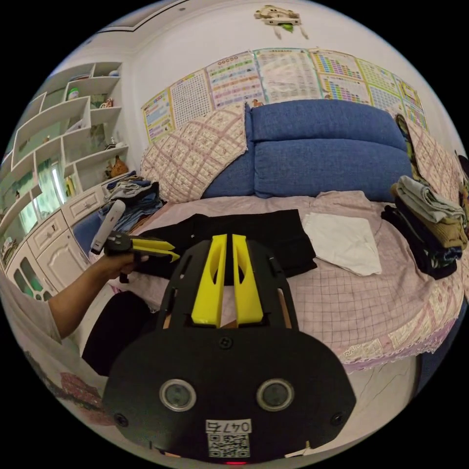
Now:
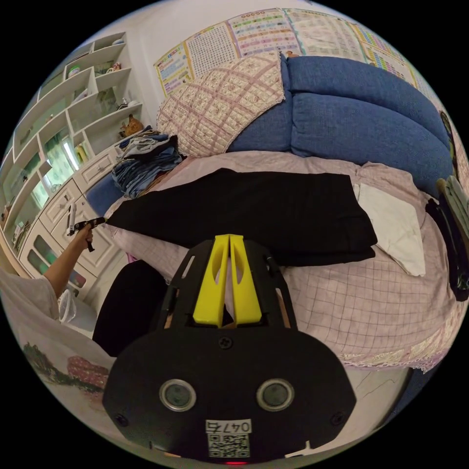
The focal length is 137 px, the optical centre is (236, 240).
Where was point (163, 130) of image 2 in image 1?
[146, 176]
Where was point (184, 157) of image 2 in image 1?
[165, 202]
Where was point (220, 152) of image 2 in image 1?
[195, 198]
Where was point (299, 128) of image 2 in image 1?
[260, 174]
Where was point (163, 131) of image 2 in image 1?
[146, 177]
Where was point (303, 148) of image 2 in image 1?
[264, 191]
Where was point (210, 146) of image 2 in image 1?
[187, 193]
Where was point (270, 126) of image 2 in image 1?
[236, 175]
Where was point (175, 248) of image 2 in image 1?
[158, 280]
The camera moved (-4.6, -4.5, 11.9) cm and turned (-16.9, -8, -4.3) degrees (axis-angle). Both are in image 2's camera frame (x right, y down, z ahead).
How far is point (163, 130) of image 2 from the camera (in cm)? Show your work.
In image 1: (146, 176)
Lens distortion: too large to triangulate
Depth by eye ~ 112.8 cm
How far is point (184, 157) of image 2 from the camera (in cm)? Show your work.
In image 1: (165, 202)
Lens distortion: too large to triangulate
Depth by eye ~ 118.6 cm
